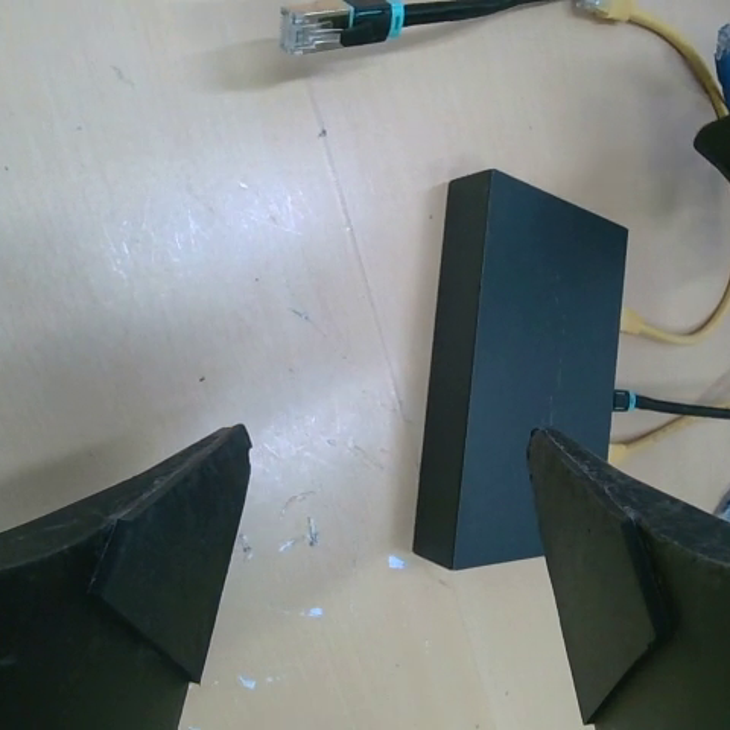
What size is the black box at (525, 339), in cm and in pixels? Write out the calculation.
Physical size ≈ 15.4 cm
Opposite edges: (503, 561), (541, 191)
Apparent size = √((541 - 503)² + (561 - 191)²) = 372 px
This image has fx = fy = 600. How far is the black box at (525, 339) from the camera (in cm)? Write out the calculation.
Distance = focal length × physical size / apparent size = 600 × 15.4 / 372 = 24.8 cm
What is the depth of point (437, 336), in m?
0.245
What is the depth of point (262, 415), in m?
0.202
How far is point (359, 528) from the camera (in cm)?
22.9
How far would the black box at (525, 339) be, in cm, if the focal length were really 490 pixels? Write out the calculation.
Distance = focal length × physical size / apparent size = 490 × 15.4 / 372 = 20.3 cm
